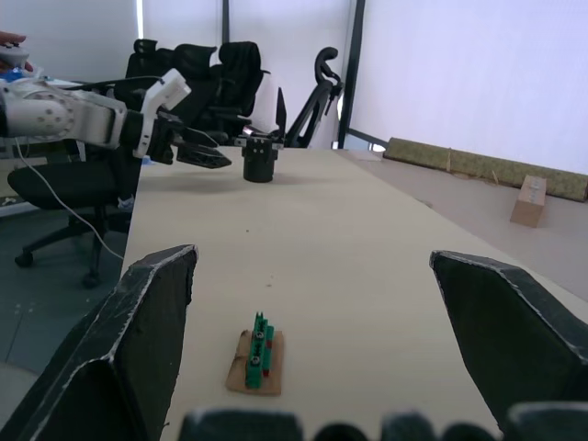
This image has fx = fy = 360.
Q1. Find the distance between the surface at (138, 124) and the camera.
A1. Roughly 46.6 centimeters

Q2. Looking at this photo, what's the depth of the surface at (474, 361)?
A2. Roughly 8.4 centimeters

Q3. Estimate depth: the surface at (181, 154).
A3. Roughly 50.3 centimeters

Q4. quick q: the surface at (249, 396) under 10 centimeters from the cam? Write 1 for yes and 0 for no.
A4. 0

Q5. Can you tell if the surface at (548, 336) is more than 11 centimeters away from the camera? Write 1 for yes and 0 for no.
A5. 0

